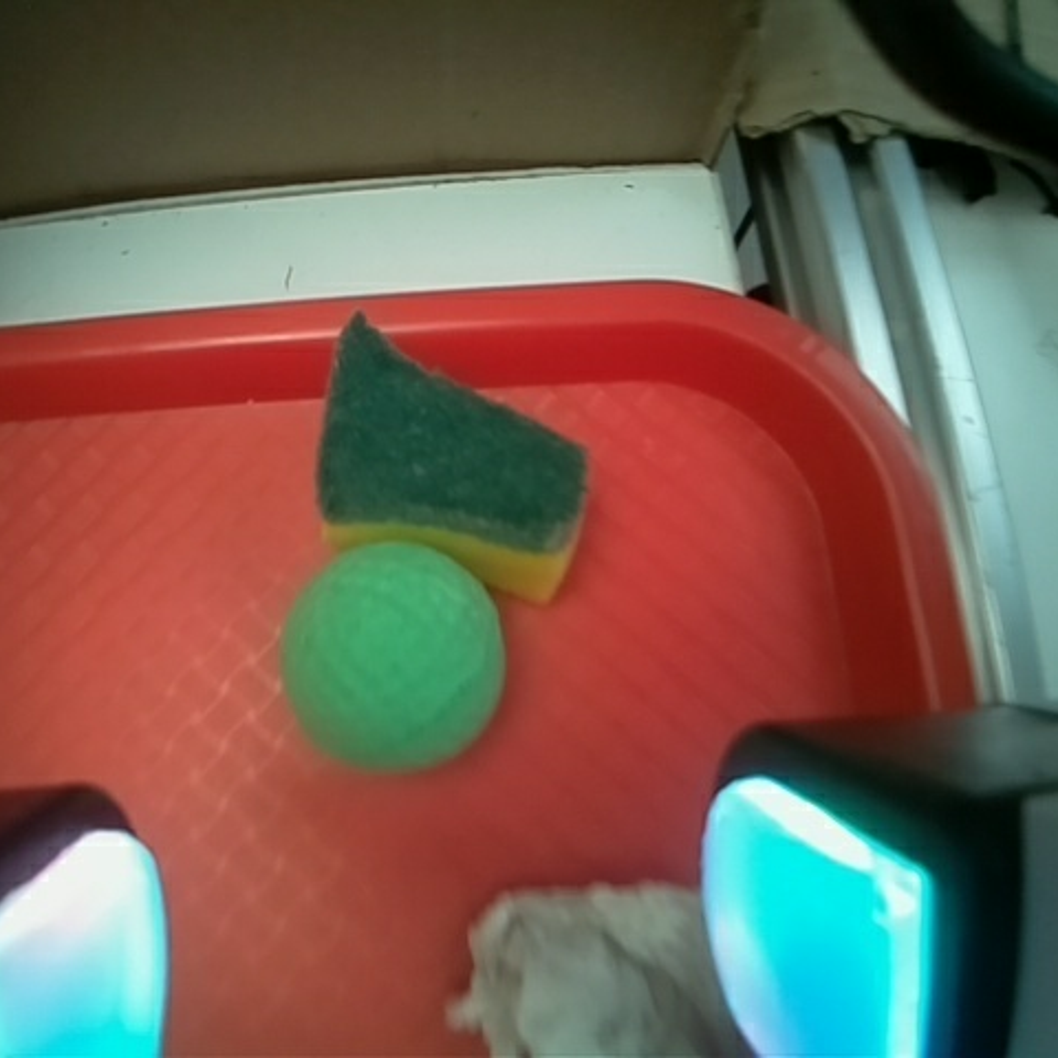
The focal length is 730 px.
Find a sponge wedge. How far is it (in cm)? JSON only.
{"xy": [455, 468], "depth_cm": 13.6}
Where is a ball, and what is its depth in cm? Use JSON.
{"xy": [395, 657], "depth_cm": 12.3}
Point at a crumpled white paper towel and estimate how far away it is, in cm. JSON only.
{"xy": [587, 959], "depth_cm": 12.9}
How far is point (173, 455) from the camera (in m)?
0.17
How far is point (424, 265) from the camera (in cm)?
18.8
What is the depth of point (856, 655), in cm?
15.4
